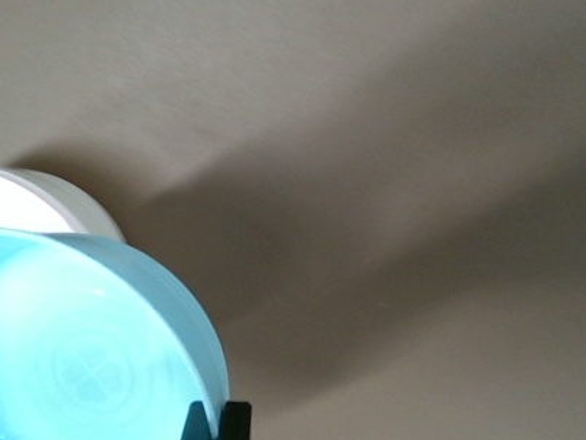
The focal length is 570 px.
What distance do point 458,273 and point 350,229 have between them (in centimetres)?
5.1

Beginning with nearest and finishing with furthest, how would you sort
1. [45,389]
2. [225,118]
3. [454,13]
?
[45,389], [454,13], [225,118]

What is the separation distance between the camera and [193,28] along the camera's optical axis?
24.2cm

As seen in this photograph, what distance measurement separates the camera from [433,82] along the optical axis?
235 millimetres

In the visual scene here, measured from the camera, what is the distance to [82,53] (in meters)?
0.251

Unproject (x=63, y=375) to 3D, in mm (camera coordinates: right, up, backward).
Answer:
(-81, -55, -193)

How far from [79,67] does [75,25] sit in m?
0.018

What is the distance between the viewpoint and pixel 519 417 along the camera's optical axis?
0.265m

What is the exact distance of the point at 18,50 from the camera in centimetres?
25.4

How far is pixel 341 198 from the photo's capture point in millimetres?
252

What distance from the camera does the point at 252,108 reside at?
0.811 ft

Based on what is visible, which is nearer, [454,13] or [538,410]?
[454,13]

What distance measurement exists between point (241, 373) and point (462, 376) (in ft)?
0.346

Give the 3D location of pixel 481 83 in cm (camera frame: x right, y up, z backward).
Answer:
(7.6, 5.5, -23.3)

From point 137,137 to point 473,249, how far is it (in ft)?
0.519

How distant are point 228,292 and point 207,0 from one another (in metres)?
0.131

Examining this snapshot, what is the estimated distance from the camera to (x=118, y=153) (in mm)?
260

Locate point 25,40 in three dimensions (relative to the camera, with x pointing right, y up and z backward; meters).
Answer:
(-0.123, 0.083, -0.253)

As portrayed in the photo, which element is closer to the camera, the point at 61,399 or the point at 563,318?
the point at 61,399

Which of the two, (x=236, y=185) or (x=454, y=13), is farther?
(x=236, y=185)

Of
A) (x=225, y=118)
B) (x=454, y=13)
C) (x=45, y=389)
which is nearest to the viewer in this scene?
(x=45, y=389)

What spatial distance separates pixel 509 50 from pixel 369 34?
5.5cm

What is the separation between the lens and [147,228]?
10.54 inches
